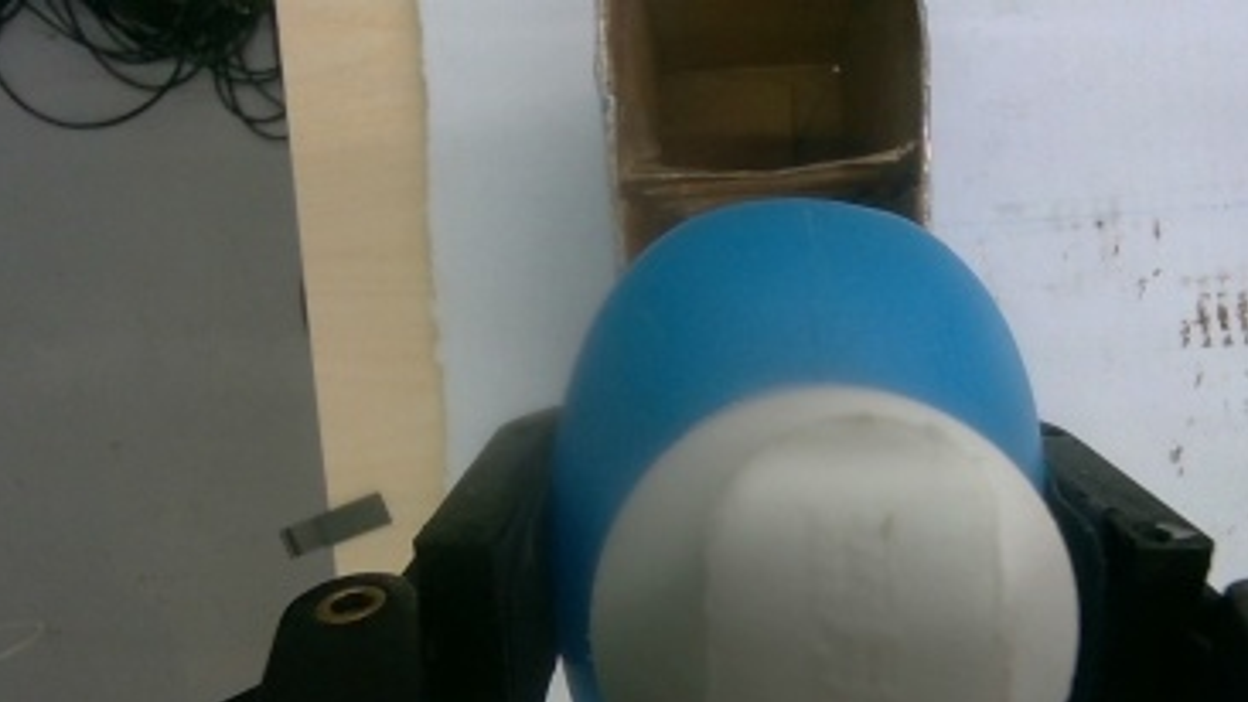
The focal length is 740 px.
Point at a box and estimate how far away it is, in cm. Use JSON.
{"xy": [765, 93], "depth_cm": 39.7}
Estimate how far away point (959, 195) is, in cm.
40.7
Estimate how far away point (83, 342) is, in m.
1.12
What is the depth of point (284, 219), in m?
1.08
